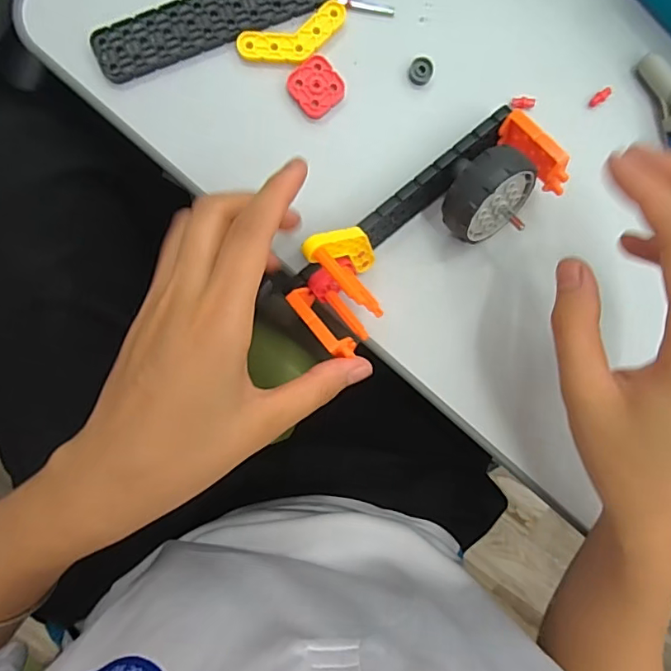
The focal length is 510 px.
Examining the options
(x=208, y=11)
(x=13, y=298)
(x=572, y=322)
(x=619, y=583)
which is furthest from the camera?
(x=13, y=298)

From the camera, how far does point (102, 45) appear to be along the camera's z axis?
27.3cm

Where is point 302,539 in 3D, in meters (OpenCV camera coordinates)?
(-0.024, 0.154, 0.377)

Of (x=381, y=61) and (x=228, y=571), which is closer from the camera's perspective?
(x=381, y=61)

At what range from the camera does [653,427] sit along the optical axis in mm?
192

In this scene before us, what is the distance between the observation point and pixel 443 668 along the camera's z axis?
0.242 m

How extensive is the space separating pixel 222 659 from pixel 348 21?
32.6 cm

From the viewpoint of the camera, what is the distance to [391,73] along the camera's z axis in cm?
28.0

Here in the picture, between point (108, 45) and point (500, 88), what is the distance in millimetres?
206

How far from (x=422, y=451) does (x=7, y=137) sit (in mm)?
362

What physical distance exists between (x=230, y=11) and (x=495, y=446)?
275 millimetres

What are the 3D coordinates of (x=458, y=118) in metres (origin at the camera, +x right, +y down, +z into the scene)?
(0.069, -0.119, 0.282)

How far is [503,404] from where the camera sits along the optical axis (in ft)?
0.958

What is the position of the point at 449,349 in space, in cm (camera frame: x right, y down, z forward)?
(6.7, 0.9, 29.2)

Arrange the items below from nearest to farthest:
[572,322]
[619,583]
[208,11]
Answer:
[572,322] < [619,583] < [208,11]

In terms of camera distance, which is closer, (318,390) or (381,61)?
(318,390)

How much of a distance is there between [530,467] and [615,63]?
0.233m

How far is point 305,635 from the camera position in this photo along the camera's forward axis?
0.840 ft

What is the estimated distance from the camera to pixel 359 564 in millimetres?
361

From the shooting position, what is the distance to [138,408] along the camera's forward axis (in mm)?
208

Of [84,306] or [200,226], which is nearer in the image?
[200,226]

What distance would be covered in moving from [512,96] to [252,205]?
0.163 metres

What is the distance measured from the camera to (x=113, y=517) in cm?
21.2
